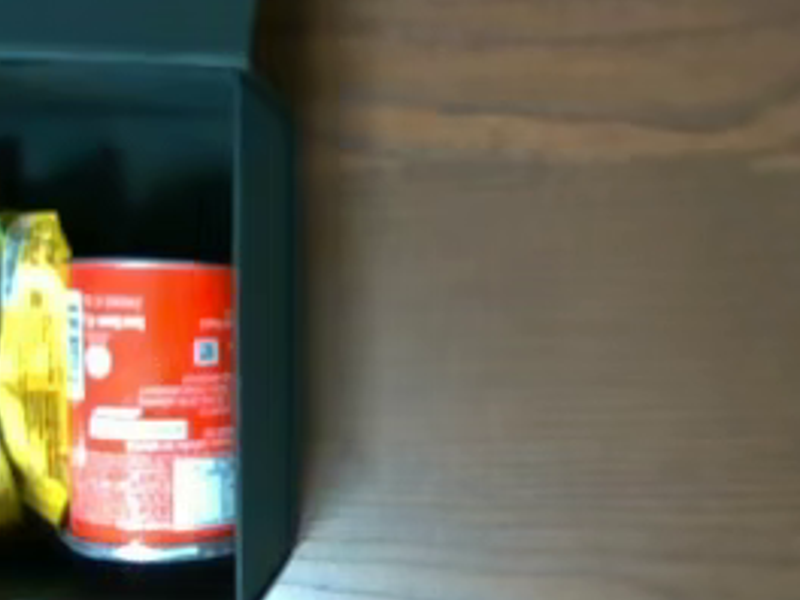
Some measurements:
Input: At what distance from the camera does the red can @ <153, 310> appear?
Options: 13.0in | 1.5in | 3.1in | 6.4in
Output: 13.0in
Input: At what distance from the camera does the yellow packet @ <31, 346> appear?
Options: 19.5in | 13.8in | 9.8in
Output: 13.8in
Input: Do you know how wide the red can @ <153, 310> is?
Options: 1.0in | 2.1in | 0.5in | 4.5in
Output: 2.1in
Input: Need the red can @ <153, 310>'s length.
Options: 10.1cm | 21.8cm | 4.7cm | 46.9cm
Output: 10.1cm
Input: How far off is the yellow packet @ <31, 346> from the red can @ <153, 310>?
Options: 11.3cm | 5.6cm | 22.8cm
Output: 5.6cm
